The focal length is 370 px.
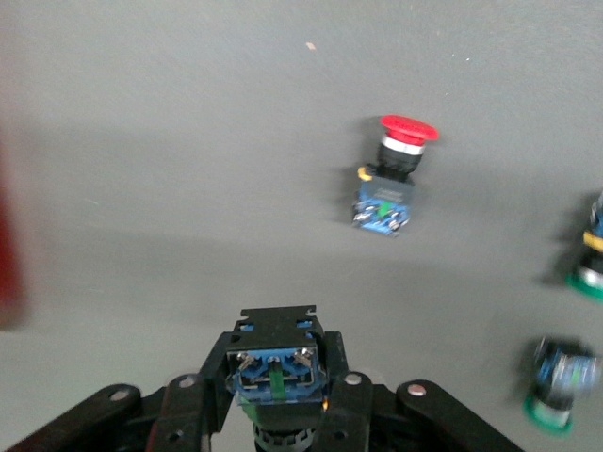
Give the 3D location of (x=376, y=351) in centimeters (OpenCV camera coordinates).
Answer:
(6.5, 11.0, 32.9)

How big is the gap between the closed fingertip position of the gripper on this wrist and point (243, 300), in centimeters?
15.9

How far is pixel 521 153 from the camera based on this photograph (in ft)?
0.835

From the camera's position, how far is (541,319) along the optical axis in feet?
1.000

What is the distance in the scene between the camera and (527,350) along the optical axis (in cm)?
31.8

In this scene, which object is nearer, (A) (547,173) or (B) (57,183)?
(A) (547,173)

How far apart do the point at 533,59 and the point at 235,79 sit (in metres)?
0.195

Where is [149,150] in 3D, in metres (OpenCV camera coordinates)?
(-0.116, -0.060, 0.272)

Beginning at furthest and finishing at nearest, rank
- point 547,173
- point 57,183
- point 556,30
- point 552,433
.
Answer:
point 552,433, point 57,183, point 547,173, point 556,30

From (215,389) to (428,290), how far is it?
0.727 feet

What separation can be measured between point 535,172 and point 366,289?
5.98 inches

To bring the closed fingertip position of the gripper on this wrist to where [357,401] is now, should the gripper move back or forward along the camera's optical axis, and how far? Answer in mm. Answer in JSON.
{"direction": "back", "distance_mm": 60}

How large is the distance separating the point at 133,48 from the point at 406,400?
0.871ft

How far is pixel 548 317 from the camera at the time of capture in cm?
30.3

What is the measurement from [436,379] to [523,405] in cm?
8.9

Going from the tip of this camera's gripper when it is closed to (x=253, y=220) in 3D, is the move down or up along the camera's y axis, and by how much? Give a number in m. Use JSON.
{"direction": "up", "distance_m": 0.070}

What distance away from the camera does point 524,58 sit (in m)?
0.232

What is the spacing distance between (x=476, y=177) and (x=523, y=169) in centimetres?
3.3

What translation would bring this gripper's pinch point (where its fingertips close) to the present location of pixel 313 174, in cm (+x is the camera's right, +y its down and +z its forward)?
(1.7, -10.3, 10.6)

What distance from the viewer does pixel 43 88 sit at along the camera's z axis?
0.259 m

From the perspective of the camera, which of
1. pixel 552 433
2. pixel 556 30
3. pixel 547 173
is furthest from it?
pixel 552 433

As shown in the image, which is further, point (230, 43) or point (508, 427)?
point (508, 427)

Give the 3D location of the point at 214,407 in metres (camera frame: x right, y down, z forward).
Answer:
(-0.031, 0.060, 0.123)

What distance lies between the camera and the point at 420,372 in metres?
0.334

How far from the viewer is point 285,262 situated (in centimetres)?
30.0

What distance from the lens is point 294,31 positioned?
235 mm

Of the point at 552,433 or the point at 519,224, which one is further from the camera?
the point at 552,433
